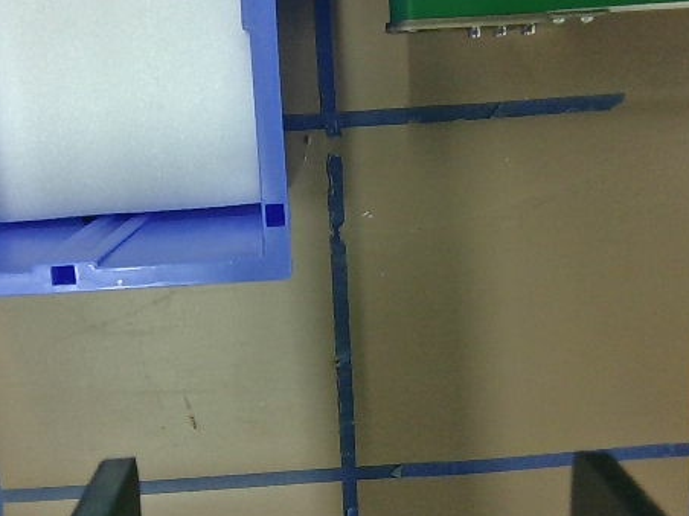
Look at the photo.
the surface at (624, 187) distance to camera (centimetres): 46
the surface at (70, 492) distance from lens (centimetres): 48
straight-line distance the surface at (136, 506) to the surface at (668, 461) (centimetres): 46
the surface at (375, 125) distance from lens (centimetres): 44
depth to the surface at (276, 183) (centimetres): 31
